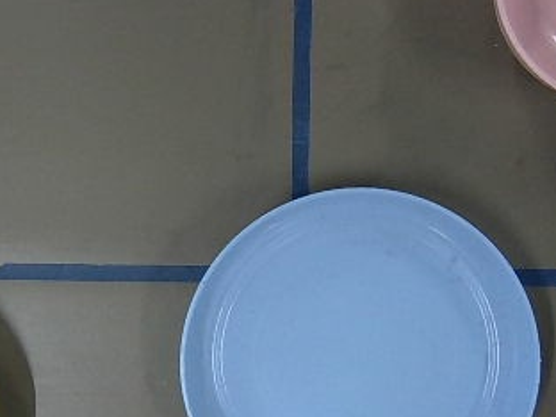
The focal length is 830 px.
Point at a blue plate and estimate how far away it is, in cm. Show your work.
Position in the image: (360, 359)
Edge pixels: (180, 364), (539, 364)
Size in the image = 539 - 180 = 359 px
Actual size ≈ 20.2 cm
Distance from the camera = focal length × actual size / size in the image = 830 × 20.2 / 359 = 46.7 cm
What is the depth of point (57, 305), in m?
0.496
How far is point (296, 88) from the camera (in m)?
0.482
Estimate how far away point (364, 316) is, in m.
0.485
